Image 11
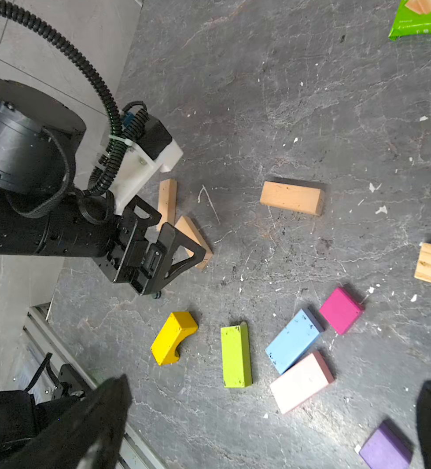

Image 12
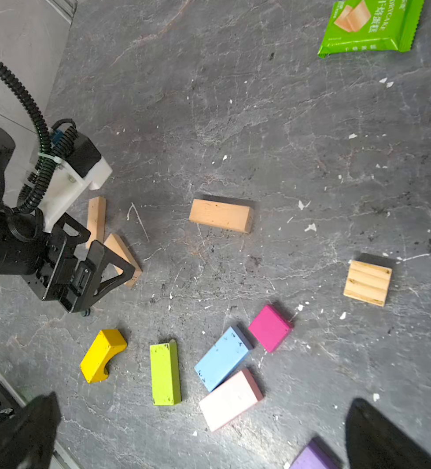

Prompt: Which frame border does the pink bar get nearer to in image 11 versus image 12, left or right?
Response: right

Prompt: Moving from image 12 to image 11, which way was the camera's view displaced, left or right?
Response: left

